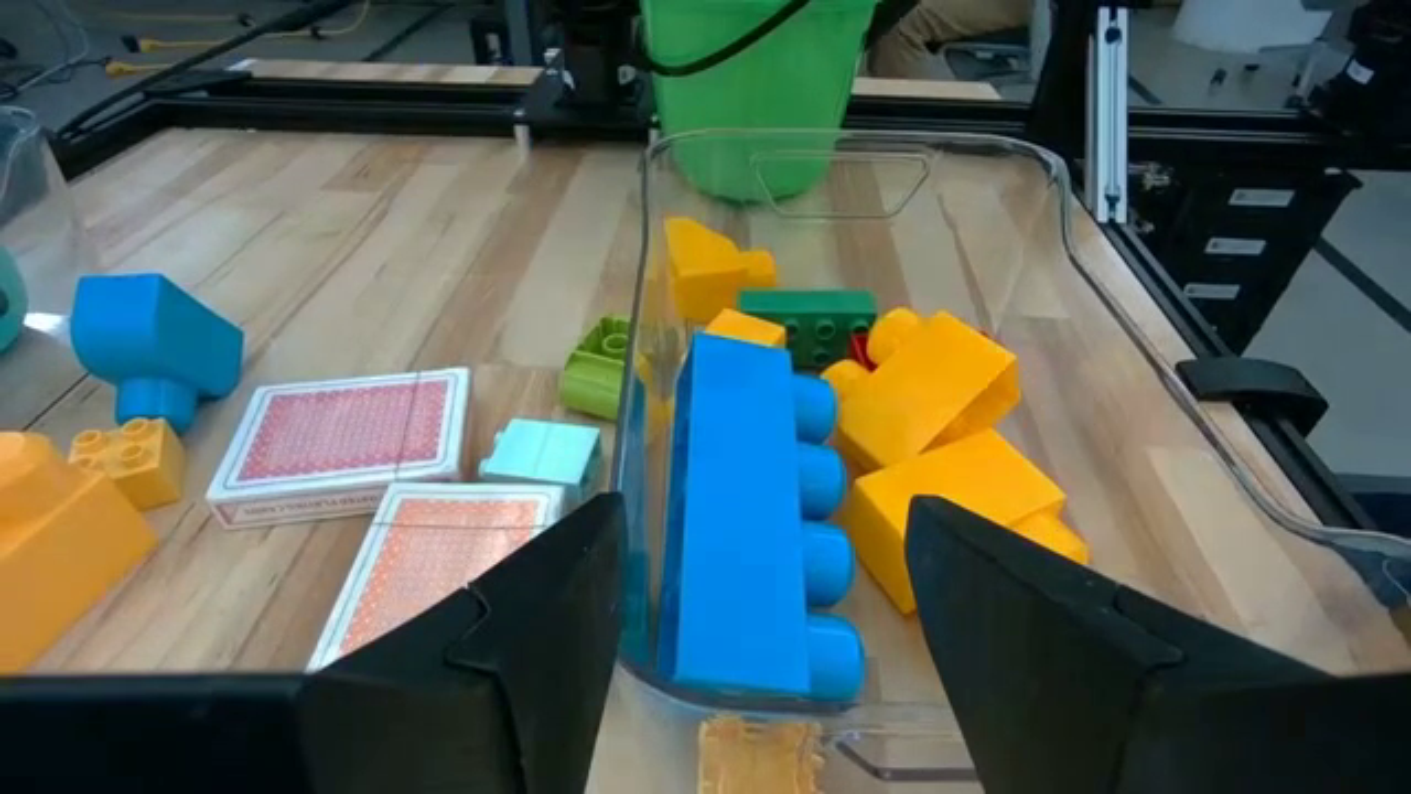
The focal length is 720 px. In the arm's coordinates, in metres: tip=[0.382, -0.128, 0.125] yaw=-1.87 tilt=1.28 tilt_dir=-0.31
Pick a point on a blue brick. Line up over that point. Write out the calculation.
Blue brick: at (159, 345)
Spot straight below the gripper: below the picture
Error right in the picture ≈ -0.231 m
Error up in the picture ≈ 0.165 m
Picture right, in the arm's axes = (cos(yaw), sin(yaw)) = (cos(-1.87), sin(-1.87)) = (-0.295, -0.956)
Picture up, in the arm's axes = (-sin(yaw), cos(yaw)) = (0.956, -0.295)
Move = error right * picture right + error up * picture up = -0.231 * (-0.295, -0.956) + 0.165 * (0.956, -0.295) = (0.226, 0.172) m
Target = tip + move = (0.382, -0.128) + (0.226, 0.172) = (0.608, 0.044) m
Length of the move = sqrt(0.226^2 + 0.172^2) = 0.284 m
Lined up before the move (within 0.02 m)? 0.284 >= 0.02, so no
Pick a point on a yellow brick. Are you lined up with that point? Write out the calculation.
Yellow brick: at (135, 453)
Spot straight below the gripper: below the picture
Error right in the picture ≈ -0.232 m
Error up in the picture ≈ 0.131 m
Picture right, in the arm's axes = (cos(yaw), sin(yaw)) = (cos(-1.87), sin(-1.87)) = (-0.295, -0.956)
Picture up, in the arm's axes = (-sin(yaw), cos(yaw)) = (0.956, -0.295)
Move = error right * picture right + error up * picture up = -0.232 * (-0.295, -0.956) + 0.131 * (0.956, -0.295) = (0.194, 0.183) m
Target = tip + move = (0.382, -0.128) + (0.194, 0.183) = (0.576, 0.055) m
Length of the move = sqrt(0.194^2 + 0.183^2) = 0.267 m
Lined up (within 0.02 m)? 0.267 >= 0.02, so no
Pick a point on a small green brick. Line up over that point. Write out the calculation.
Small green brick: at (821, 316)
Spot straight below the gripper: below the picture
Error right in the picture ≈ 0.041 m
Error up in the picture ≈ 0.203 m
Picture right, in the arm's axes = (cos(yaw), sin(yaw)) = (cos(-1.87), sin(-1.87)) = (-0.295, -0.956)
Picture up, in the arm's axes = (-sin(yaw), cos(yaw)) = (0.956, -0.295)
Move = error right * picture right + error up * picture up = 0.041 * (-0.295, -0.956) + 0.203 * (0.956, -0.295) = (0.182, -0.099) m
Target = tip + move = (0.382, -0.128) + (0.182, -0.099) = (0.564, -0.227) m
Length of the move = sqrt(0.182^2 + (-0.099)^2) = 0.207 m
Lined up before the move (within 0.02 m)? 0.207 >= 0.02, so no
